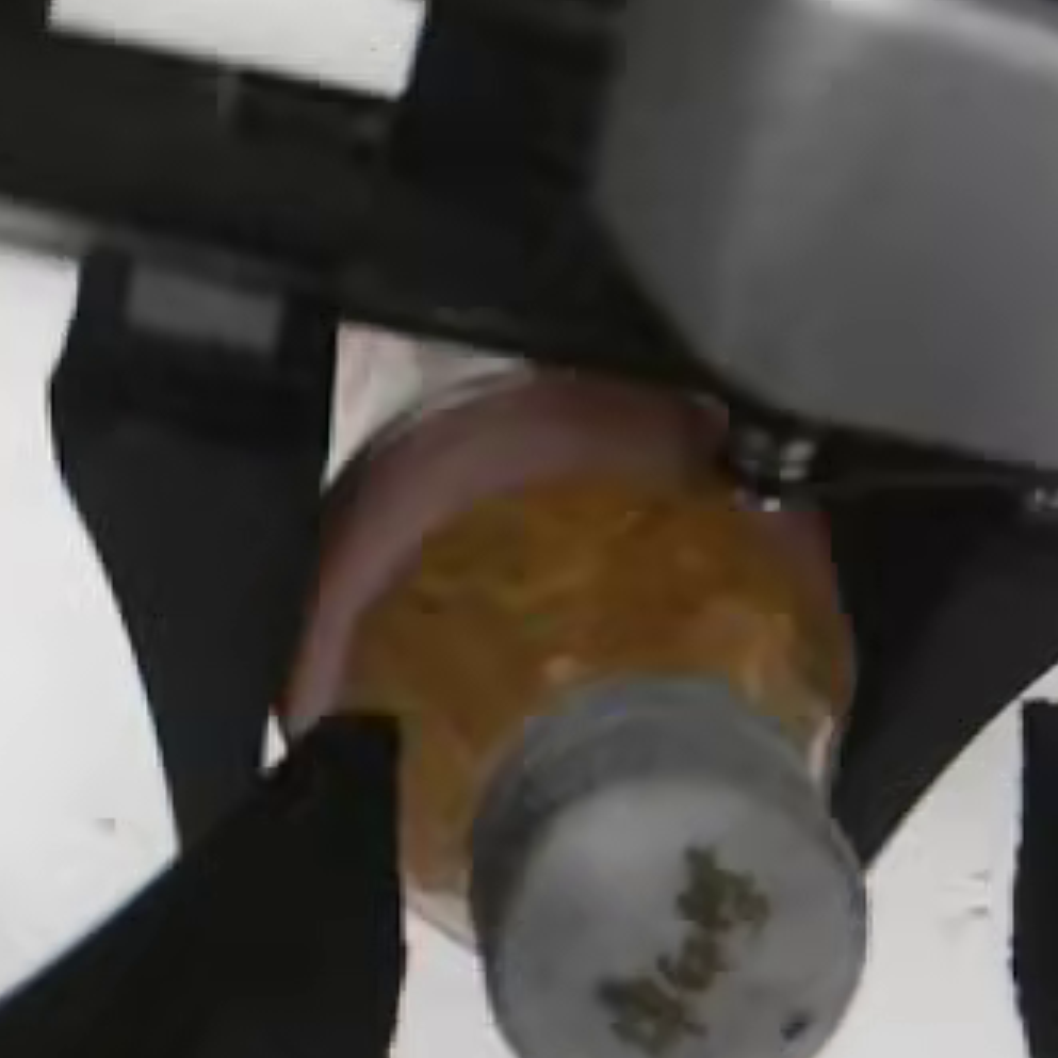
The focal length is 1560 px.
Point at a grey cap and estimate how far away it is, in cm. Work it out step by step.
Pixel: (669, 880)
Edge pixels: (491, 987), (826, 814)
Size in pixels = √((826 − 491)² + (987 − 814)²) = 377 px
Actual size ≈ 2.7 cm
Depth = focal length × actual size ÷ size in pixels = 1560 × 2.7 ÷ 377 = 11.2 cm
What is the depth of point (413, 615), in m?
0.14
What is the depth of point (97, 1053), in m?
0.07
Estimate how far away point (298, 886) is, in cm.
9.2
